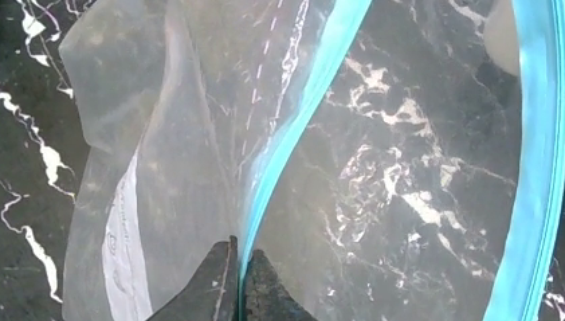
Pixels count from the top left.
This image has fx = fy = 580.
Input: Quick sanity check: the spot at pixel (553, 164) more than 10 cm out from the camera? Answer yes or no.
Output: yes
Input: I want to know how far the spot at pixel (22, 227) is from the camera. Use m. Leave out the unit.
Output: 0.361
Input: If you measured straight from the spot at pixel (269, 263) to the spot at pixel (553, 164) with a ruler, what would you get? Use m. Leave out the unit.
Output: 0.096
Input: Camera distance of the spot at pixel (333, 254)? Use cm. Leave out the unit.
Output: 38.2
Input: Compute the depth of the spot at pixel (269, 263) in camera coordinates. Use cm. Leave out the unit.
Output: 12.5
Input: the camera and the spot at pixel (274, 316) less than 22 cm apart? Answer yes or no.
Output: yes
